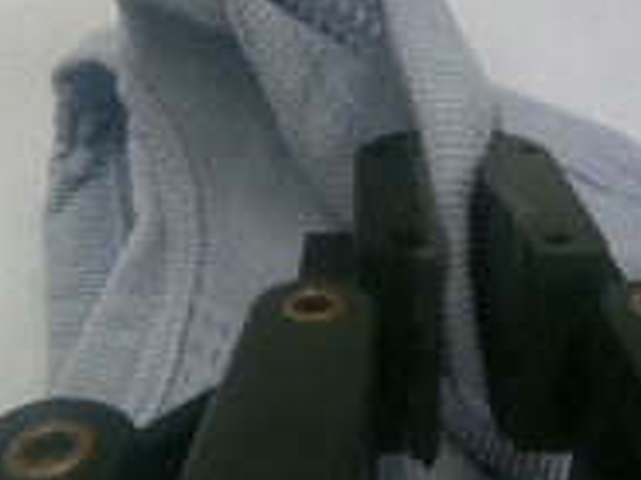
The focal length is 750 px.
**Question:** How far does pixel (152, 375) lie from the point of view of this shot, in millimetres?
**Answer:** 123 mm

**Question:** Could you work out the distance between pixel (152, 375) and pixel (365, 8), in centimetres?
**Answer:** 6.8 cm

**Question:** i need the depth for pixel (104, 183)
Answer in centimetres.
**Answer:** 14.9 cm

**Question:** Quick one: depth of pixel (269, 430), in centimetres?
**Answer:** 6.4 cm

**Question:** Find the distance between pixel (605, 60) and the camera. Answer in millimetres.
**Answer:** 183 mm

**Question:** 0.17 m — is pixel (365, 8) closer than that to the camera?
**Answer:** yep

